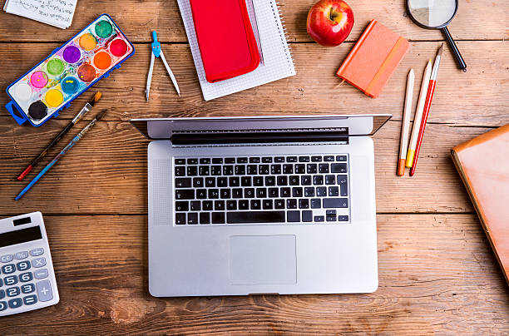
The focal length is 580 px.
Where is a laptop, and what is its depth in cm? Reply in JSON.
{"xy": [260, 205], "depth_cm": 90.7}
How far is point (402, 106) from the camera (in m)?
0.941
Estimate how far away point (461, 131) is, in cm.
94.3
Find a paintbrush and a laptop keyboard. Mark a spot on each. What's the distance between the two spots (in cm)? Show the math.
Paintbrush: at (62, 153), depth ≈ 93.4 cm
Laptop keyboard: at (262, 190), depth ≈ 90.8 cm
Gap across the image ≈ 32.8 cm
Depth gap = 93.4 − 90.8 = 2.6 cm
Total distance = √(gap across the image² + depth gap²) = √(32.8² + 2.6²) = 32.9 cm
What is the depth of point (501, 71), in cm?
94.3
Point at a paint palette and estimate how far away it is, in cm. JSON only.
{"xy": [69, 72], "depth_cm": 92.6}
